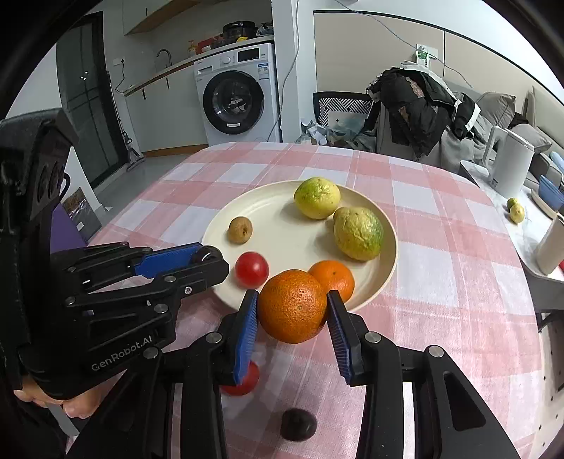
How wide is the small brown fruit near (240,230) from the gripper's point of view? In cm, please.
2.6 centimetres
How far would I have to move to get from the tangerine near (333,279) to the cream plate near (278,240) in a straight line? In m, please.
0.094 metres
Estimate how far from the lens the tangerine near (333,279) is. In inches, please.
6.3 inches
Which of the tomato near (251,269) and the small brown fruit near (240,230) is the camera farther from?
the small brown fruit
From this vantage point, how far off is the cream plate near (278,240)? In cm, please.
23.6 centimetres
